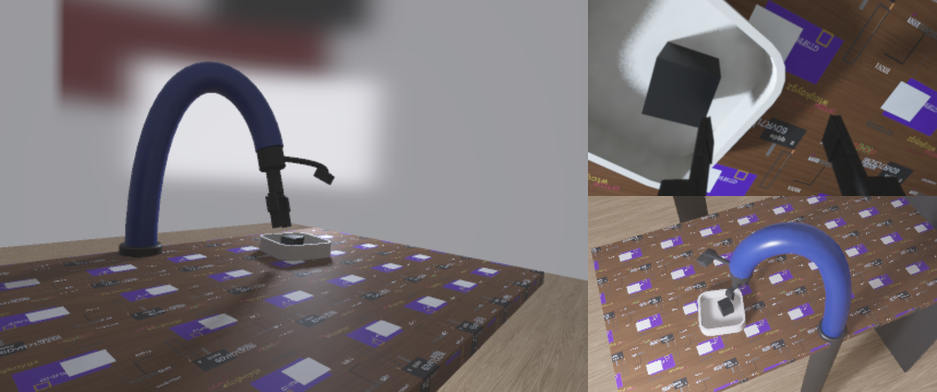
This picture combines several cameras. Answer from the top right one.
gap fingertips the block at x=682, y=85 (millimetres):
60
